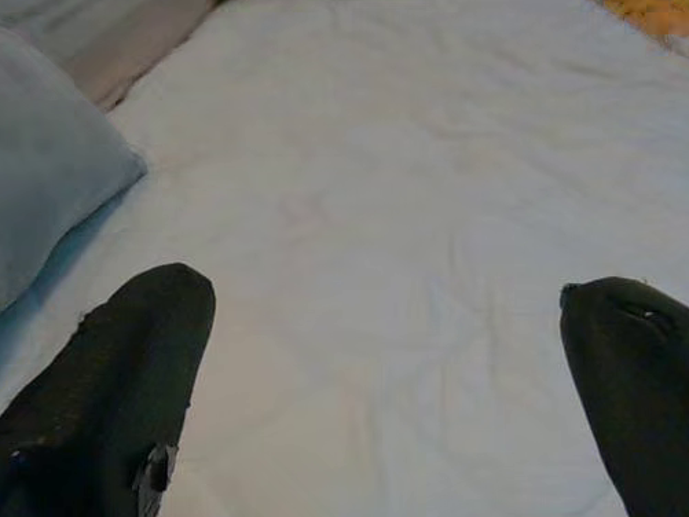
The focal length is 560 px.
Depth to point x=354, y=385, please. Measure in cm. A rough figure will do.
33 centimetres
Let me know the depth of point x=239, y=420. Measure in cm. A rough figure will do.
31 centimetres
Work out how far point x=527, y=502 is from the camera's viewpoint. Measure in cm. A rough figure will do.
28 centimetres
